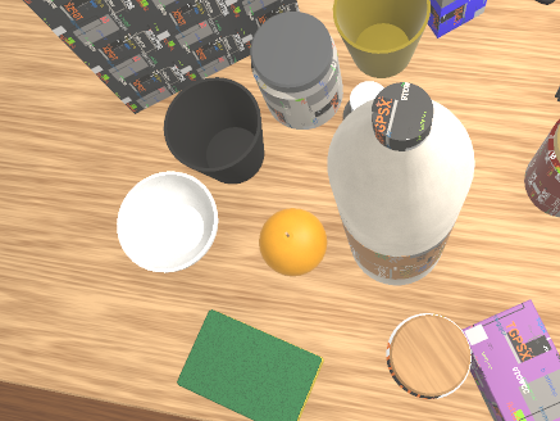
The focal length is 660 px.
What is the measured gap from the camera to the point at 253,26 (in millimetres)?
639

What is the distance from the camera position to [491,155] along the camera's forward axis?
0.618 metres

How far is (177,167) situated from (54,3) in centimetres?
21.0

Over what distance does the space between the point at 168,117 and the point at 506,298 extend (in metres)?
0.345

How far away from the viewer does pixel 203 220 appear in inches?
25.36

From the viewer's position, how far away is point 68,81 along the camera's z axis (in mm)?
711

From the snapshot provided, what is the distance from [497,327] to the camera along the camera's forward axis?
511 millimetres

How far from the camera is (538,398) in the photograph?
0.493 metres

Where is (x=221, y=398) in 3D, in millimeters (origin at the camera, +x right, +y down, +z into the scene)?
(-52, 166, 579)

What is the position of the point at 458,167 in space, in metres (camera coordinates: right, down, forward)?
(0.100, -0.024, 0.365)

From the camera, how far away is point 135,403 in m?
0.616

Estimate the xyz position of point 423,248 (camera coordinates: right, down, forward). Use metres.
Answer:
(0.097, 0.026, 0.440)

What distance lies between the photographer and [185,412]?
1.991ft

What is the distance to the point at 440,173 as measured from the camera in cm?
35.3
